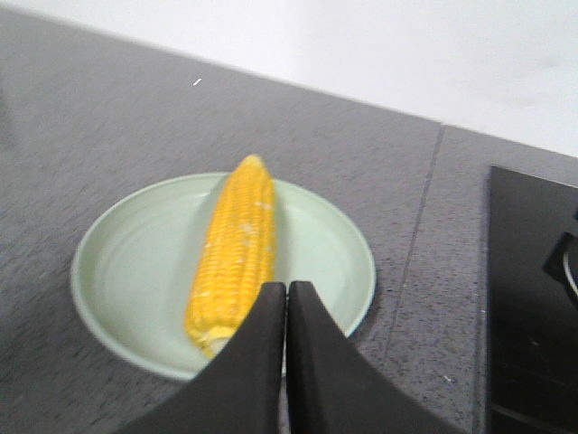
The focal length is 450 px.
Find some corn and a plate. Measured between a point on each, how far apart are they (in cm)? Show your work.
Corn: pixel (237, 257), depth ≈ 26.2 cm
Plate: pixel (137, 255), depth ≈ 31.6 cm
Difference in the image plane ≈ 7.6 cm
Depth difference = 31.6 - 26.2 = 5.4 cm
Total distance = sqrt(difference in the image plane^2 + depth difference^2) = sqrt(7.6^2 + 5.4^2) = 9.3 cm
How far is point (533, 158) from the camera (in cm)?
55.0
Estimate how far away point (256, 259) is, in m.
0.27
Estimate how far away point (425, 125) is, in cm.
59.3
